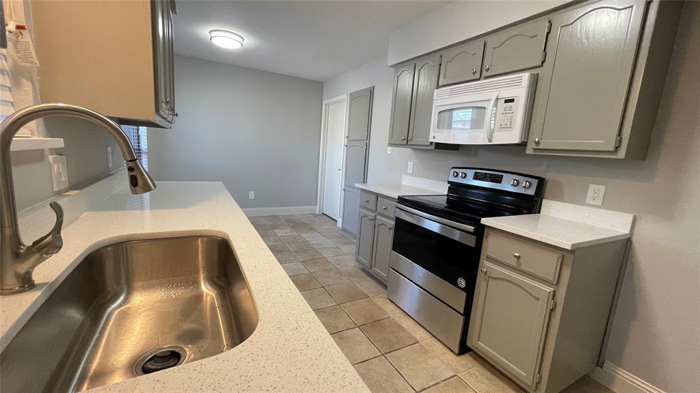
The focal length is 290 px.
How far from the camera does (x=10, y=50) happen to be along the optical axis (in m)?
0.86

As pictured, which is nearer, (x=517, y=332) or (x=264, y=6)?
(x=517, y=332)

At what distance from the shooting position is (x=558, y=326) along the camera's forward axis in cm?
143

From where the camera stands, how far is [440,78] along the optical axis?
7.82ft

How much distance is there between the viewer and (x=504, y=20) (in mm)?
1893

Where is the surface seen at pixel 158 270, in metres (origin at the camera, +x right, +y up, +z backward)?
(-0.68, -0.26, -1.04)

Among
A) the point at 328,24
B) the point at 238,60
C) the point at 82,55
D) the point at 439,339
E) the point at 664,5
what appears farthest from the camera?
the point at 238,60

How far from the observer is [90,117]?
581 millimetres

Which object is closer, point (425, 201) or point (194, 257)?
point (194, 257)

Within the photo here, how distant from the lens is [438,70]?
2.41 meters

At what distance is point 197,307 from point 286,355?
0.61 metres

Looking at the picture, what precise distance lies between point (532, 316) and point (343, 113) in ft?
12.9

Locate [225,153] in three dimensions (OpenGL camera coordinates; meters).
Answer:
(-1.96, 0.68, -4.63)

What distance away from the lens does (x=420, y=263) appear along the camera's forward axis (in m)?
2.18

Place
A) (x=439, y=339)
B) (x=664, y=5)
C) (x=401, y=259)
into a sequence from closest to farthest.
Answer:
(x=664, y=5) < (x=439, y=339) < (x=401, y=259)

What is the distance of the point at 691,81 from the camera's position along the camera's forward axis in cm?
143

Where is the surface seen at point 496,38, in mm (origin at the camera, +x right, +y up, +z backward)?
(985, 1060, -1963)

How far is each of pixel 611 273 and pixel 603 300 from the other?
16cm

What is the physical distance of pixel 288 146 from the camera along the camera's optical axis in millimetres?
5094

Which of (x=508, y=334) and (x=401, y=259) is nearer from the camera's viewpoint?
(x=508, y=334)

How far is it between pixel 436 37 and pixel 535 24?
84 centimetres

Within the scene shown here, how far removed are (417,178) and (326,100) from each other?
2.76 metres

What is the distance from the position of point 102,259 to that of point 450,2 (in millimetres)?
2709
